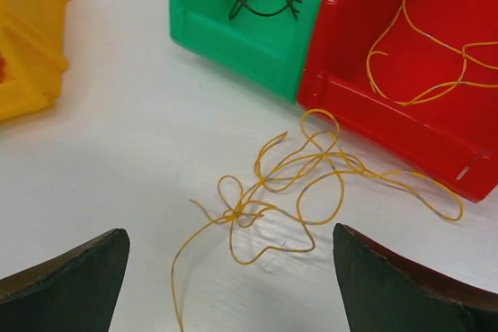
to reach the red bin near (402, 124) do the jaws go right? yes
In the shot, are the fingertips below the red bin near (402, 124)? Yes.
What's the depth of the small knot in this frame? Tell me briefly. 252 millimeters or so.
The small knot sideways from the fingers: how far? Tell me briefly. Maybe 3 millimeters right.
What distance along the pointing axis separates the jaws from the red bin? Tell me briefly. 69 millimeters forward.
